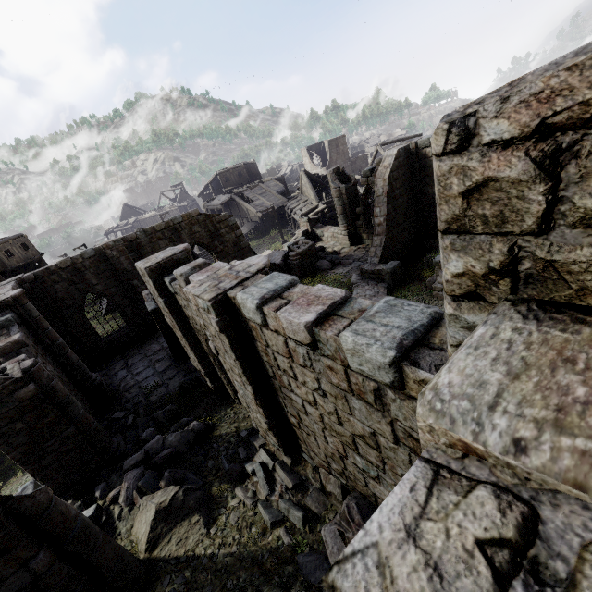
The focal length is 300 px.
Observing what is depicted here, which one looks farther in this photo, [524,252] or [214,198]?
[214,198]

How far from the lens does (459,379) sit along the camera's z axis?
0.95 metres

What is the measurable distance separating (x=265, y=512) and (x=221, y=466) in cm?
227

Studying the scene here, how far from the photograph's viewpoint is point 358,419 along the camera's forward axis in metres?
3.80

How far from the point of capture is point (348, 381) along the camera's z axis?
11.4ft

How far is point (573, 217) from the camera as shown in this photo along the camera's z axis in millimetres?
979

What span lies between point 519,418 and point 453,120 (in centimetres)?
101

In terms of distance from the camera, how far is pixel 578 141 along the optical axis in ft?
2.90

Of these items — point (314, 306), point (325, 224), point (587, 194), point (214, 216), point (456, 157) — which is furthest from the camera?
point (325, 224)

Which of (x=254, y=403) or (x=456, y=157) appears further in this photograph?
(x=254, y=403)

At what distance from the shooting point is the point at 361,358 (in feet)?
9.58

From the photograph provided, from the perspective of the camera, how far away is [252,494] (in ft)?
22.3

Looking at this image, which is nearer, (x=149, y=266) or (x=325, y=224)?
(x=149, y=266)

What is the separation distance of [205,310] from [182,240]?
15210mm

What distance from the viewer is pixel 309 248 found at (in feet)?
63.3

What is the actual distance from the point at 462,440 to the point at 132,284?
19131 millimetres

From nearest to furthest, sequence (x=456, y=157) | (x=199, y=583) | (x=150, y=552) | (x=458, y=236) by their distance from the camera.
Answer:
(x=456, y=157), (x=458, y=236), (x=199, y=583), (x=150, y=552)

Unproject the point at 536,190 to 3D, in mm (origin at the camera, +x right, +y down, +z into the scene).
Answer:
(822, -363, 1014)

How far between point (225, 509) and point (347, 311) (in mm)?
6044

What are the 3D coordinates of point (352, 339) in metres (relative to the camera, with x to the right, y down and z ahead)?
(0.56, 0.42, 2.89)

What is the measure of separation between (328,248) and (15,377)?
63.1 ft

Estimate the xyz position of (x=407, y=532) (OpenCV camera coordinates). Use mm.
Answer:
(272, 577, 723)

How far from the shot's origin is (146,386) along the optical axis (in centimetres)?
1359
